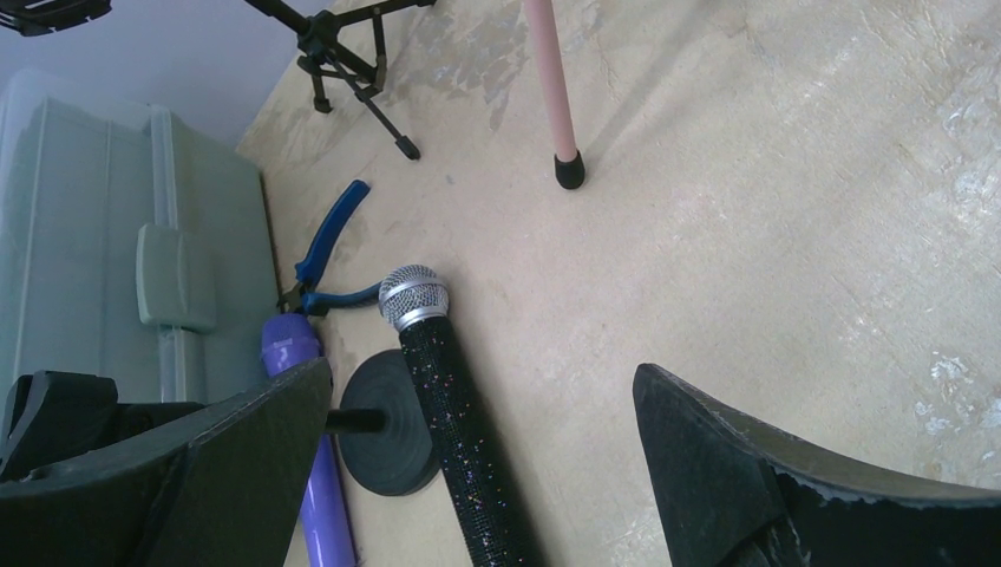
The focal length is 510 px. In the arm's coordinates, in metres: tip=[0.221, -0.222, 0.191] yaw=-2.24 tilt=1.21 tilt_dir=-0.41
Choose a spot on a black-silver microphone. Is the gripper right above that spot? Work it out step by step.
Black-silver microphone: pixel (502, 543)
Going straight down, the gripper lands at: (668, 403)
Offset right in the image ≈ -0.092 m
Offset up in the image ≈ -0.078 m
Image right, in the arm's axes = (cos(yaw), sin(yaw)) = (cos(-2.24), sin(-2.24)) = (-0.620, -0.784)
Image up, in the arm's axes = (-sin(yaw), cos(yaw)) = (0.784, -0.620)
Move = offset right × image right + offset up × image up = -0.092 × (-0.620, -0.784) + (-0.078) × (0.784, -0.620) = (-0.004, 0.120) m
Goal = tip + move = (0.221, -0.222) + (-0.004, 0.120) = (0.217, -0.102) m
Distance to move = √((-0.004)² + 0.120²) = 0.120 m
Lined up (within 0.02 m)? 0.120 ≥ 0.02, so no
